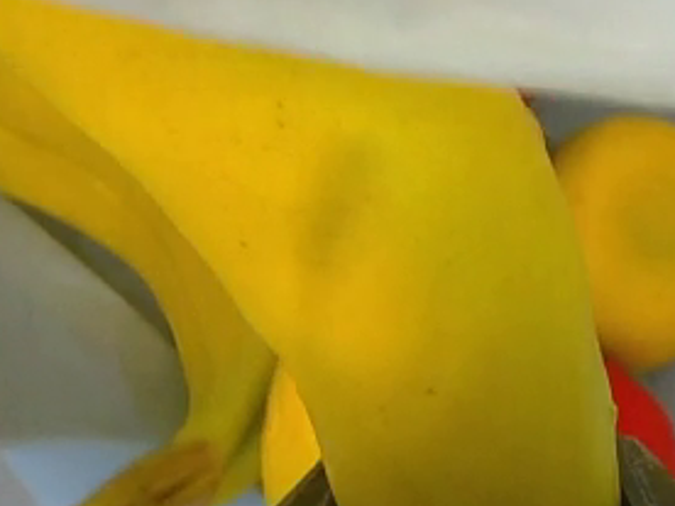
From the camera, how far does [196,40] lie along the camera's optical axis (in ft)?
0.273

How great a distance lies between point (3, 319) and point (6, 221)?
0.029 metres

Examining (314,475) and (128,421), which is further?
(128,421)

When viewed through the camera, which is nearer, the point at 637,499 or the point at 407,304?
the point at 407,304

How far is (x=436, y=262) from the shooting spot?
0.084m

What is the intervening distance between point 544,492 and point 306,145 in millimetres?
43

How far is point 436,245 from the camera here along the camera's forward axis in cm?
8.4

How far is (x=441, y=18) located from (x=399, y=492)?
0.045 metres

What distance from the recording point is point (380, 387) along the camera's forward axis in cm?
8.8

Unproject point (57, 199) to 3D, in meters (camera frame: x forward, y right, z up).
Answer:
(0.264, -0.071, 0.013)

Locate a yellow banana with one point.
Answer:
[438,446]

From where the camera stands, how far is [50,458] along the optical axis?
0.257 m

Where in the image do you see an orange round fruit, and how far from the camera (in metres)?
(659,238), 0.249 metres

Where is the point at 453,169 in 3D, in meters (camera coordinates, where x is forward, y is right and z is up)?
(0.084, 0.010, 0.007)

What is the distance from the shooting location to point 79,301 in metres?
0.280

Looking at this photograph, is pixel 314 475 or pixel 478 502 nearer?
pixel 478 502

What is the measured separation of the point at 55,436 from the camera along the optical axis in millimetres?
261

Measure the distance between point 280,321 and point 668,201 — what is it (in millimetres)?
188

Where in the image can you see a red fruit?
(646, 421)

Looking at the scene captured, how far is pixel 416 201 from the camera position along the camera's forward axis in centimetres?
8.3
